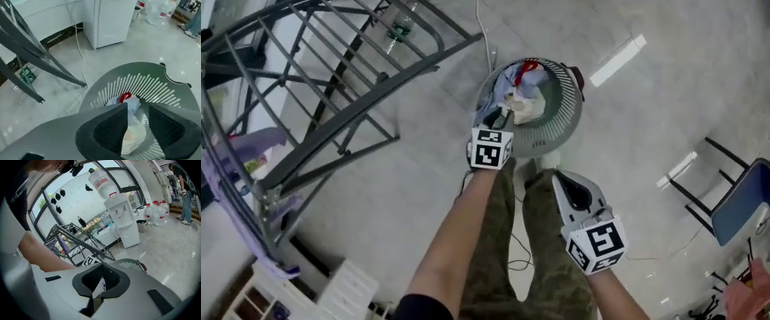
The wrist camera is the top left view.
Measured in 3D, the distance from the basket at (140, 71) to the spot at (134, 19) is 34.0 inches.
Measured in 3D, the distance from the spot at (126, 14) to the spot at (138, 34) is 16.6 inches.
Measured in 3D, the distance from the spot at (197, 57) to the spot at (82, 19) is 58.4 inches.
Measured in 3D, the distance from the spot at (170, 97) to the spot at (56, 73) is 16.7 inches.
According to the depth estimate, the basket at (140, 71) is 11.6 inches from the camera.
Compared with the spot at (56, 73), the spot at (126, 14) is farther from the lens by 6.4 inches.
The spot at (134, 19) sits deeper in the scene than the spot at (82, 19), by 5.4 inches.
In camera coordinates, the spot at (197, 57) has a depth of 26.9 inches.
